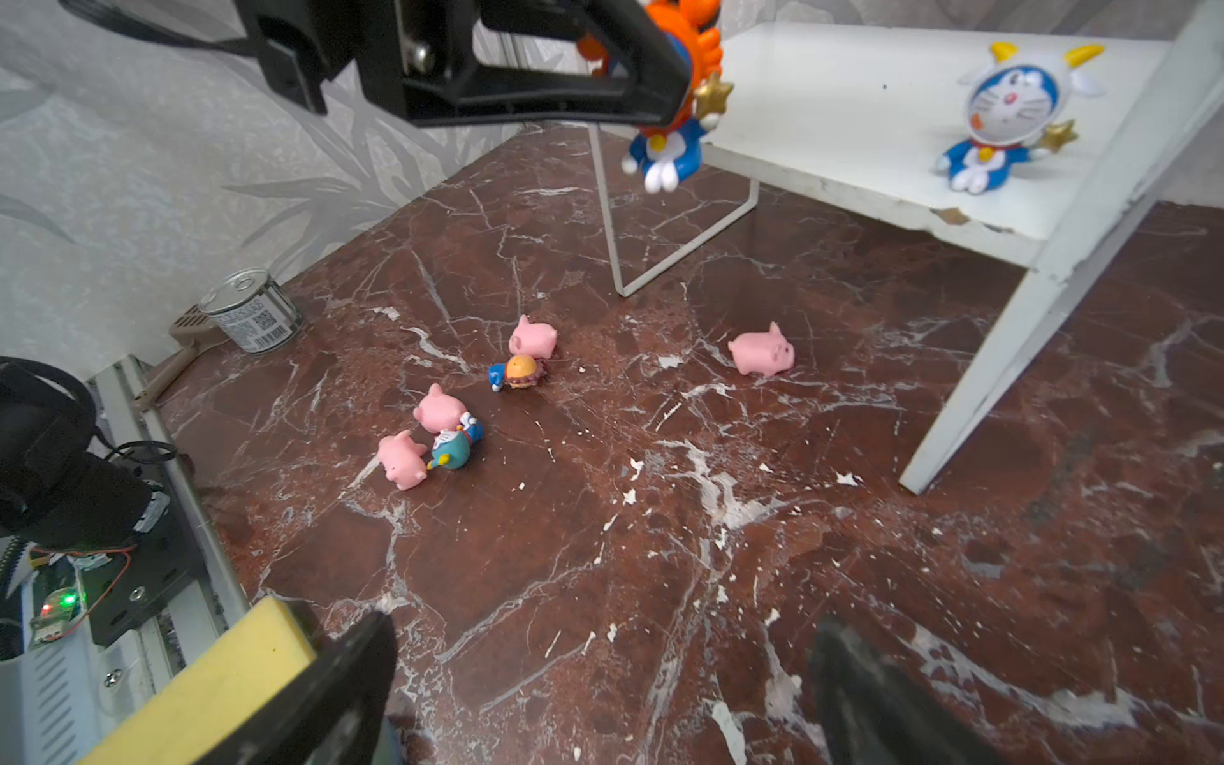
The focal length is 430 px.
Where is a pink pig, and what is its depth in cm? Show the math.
Position in the image: (762, 352)
Endpoints: (735, 363), (788, 342)
Size in pixels = sqrt((788 - 735)^2 + (363 - 342)^2) = 57 px
Physical size: about 4.2 cm
Distance = focal length * physical size / size in pixels = 430 * 4.2 / 57 = 31.7 cm
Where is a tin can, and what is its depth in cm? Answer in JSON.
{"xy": [248, 306], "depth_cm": 47.2}
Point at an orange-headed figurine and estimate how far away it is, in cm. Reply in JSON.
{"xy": [665, 150], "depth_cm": 13.4}
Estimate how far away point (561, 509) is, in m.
0.309
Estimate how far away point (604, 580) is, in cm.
27.3
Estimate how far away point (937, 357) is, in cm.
32.7
